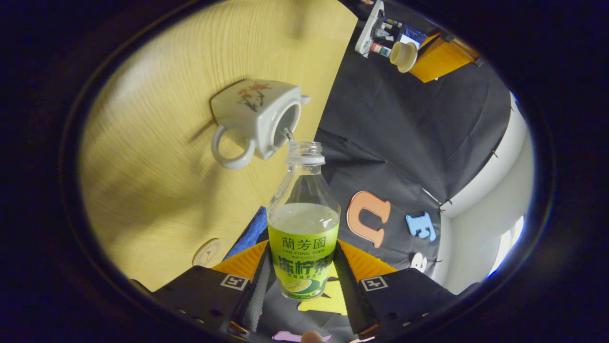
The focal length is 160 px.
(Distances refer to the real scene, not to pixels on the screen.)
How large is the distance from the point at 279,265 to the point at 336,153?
882 millimetres

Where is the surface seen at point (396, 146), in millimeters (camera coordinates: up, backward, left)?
(215, -873, -609)

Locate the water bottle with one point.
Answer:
(304,224)

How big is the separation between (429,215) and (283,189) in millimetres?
1450

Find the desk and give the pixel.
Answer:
[157, 157]

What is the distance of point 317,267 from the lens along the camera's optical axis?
0.10 m

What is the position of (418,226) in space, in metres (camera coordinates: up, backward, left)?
(-0.438, -0.848, -0.848)

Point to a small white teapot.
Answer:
[256,117]

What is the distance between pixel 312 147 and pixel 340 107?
0.86 meters

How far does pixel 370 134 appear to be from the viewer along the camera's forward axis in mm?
878

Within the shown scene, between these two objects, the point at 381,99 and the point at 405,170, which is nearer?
the point at 381,99

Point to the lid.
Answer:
(402,56)

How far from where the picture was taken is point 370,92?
0.78 metres

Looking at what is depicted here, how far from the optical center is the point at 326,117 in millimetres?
903

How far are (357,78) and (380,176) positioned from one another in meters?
0.77

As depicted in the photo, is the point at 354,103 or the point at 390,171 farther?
the point at 390,171

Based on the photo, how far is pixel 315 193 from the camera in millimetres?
109

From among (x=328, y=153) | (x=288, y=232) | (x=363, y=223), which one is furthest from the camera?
(x=328, y=153)

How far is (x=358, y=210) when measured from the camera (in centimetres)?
76.0

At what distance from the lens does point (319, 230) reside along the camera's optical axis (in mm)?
98

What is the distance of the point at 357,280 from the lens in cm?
6.8
